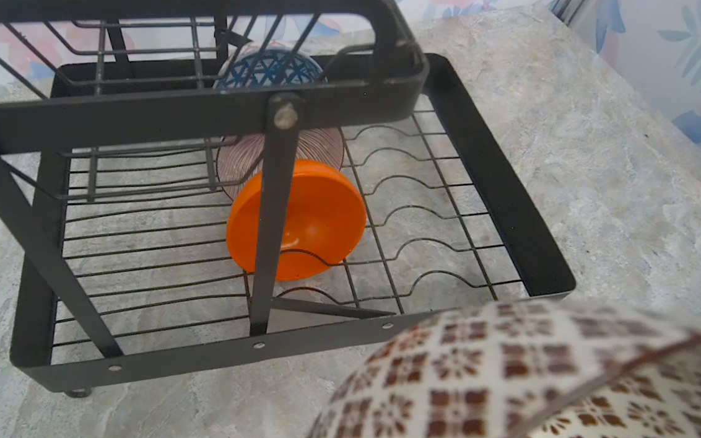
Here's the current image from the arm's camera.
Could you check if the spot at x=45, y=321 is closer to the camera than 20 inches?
yes
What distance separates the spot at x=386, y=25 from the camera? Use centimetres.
The camera is 13.1 centimetres from the spot at x=386, y=25.
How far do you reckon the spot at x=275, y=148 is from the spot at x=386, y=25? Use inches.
My estimate is 2.1 inches.
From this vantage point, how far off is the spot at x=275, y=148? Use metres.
About 0.151 metres.
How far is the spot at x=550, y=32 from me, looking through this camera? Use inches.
Its depth is about 28.1 inches.
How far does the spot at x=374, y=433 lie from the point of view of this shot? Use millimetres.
Estimated at 65 millimetres.
